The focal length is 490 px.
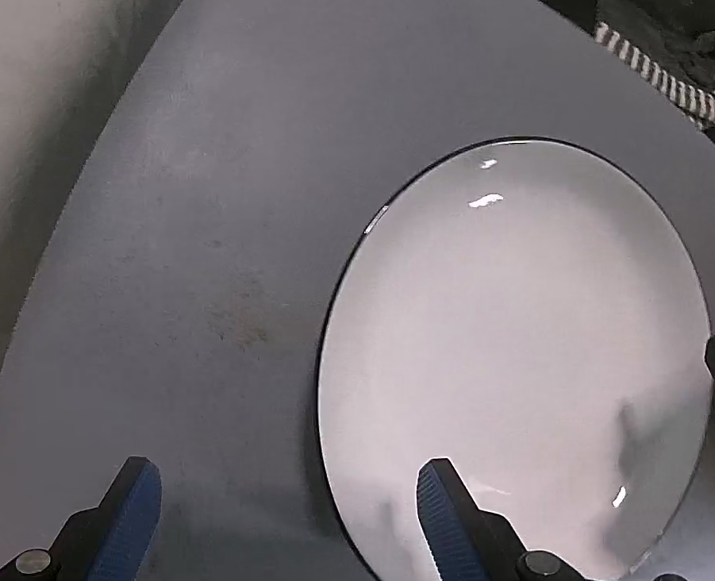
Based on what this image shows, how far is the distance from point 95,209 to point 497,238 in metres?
0.144

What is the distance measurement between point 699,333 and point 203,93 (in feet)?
0.728

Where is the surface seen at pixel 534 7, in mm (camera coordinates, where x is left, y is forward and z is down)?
(-93, 208, -144)

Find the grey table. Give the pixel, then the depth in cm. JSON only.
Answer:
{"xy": [210, 185], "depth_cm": 16.3}

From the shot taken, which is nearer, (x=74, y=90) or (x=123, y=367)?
(x=123, y=367)

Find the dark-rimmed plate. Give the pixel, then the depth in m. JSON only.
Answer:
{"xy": [512, 359], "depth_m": 0.181}

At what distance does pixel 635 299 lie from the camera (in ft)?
0.600

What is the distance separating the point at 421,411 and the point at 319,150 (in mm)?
99

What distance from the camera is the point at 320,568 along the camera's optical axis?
15.8 cm

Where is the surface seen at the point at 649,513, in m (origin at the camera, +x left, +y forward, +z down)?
(-0.126, 0.163, 0.087)

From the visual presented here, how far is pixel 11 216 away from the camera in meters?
0.400

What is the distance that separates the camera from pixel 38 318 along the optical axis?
0.144m

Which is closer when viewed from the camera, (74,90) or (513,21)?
(513,21)

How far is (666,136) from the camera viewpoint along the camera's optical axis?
22.2 centimetres

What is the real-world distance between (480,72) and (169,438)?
191mm

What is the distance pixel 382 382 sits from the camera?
0.522 feet

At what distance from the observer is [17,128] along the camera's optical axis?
0.381 m

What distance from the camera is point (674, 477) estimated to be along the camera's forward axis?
0.166m

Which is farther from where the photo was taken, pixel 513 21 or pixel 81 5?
pixel 81 5
